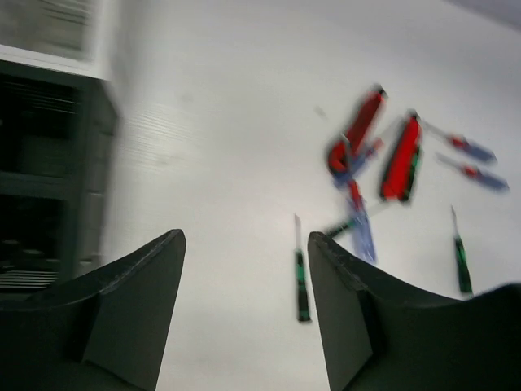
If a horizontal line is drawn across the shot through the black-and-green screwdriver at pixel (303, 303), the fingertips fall above it.
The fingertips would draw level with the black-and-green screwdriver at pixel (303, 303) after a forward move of 0.086 m.
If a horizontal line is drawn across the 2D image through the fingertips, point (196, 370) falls below it.
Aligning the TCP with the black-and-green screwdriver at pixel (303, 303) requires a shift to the right.
